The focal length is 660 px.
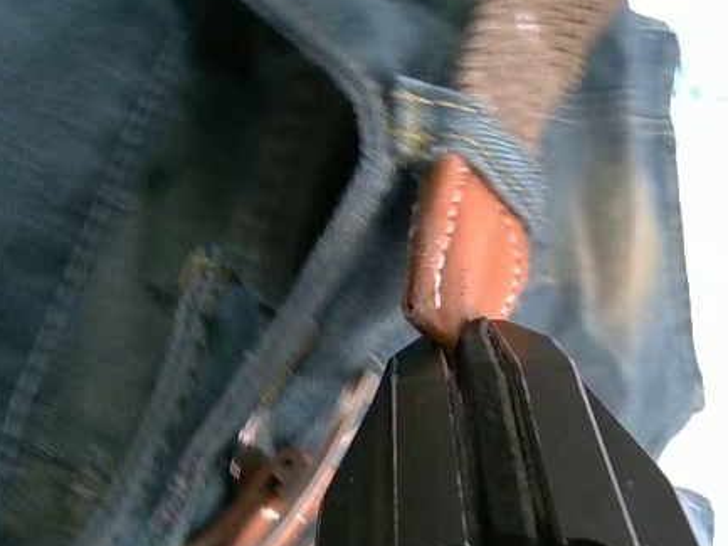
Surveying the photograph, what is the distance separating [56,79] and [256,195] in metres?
0.047

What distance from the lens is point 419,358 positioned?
0.081 m

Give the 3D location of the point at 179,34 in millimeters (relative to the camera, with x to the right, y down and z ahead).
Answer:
(-42, -55, 159)

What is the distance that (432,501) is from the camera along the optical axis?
5.9 centimetres

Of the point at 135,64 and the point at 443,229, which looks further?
the point at 135,64

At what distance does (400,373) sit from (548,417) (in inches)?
0.73

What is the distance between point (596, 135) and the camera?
348mm

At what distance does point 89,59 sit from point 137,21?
0.047ft

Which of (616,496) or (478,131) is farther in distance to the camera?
(478,131)

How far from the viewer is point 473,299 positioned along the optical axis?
0.091 m

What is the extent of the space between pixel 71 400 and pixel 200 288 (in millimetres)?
33

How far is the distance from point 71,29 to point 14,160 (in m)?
0.032

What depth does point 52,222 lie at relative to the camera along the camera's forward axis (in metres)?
0.141

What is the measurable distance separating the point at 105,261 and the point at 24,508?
0.164ft

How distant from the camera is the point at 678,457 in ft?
1.413

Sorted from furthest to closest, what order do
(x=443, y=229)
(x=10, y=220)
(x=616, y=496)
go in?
(x=10, y=220) > (x=443, y=229) > (x=616, y=496)

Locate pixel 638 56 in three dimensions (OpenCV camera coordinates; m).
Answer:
(0.175, -0.139, 0.416)

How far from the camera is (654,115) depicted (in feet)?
1.416

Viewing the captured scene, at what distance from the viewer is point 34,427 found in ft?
0.421

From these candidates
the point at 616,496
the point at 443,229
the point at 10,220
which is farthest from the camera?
the point at 10,220

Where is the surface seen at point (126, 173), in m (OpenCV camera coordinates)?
(-0.051, -0.021, 0.149)

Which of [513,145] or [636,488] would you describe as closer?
[636,488]

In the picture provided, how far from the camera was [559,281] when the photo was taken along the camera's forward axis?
30.6 centimetres
